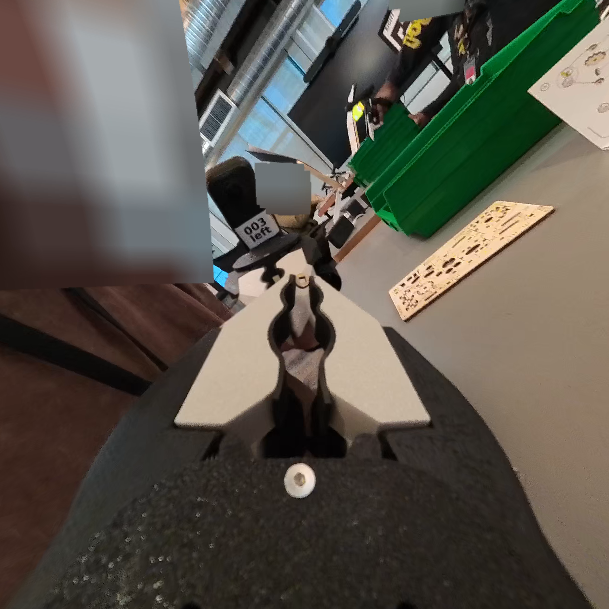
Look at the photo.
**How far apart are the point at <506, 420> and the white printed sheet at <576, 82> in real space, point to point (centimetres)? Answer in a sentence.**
A straight line from the point at <506, 420> to the white printed sheet at <576, 82> would be 31.7 cm long.

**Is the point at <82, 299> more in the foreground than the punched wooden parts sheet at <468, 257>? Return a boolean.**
True

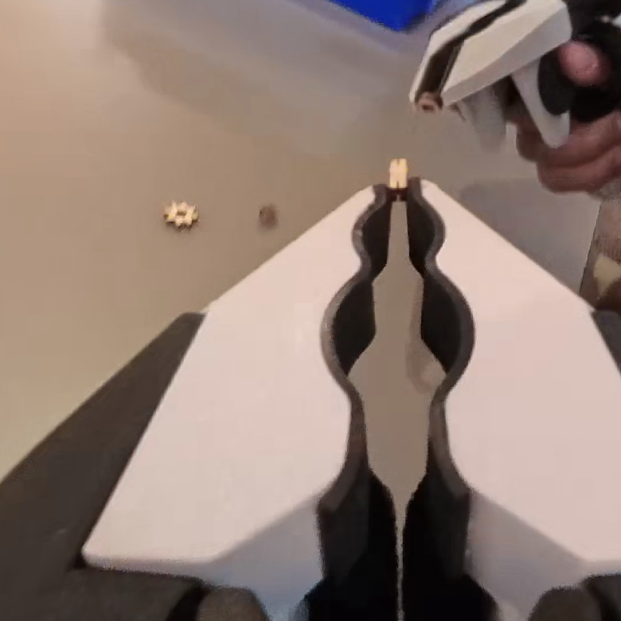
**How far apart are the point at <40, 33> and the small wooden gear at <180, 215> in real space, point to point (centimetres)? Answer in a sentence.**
A straight line from the point at <40, 33> to the small wooden gear at <180, 215> would be 16.6 cm long.

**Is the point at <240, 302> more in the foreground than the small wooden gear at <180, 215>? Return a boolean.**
True

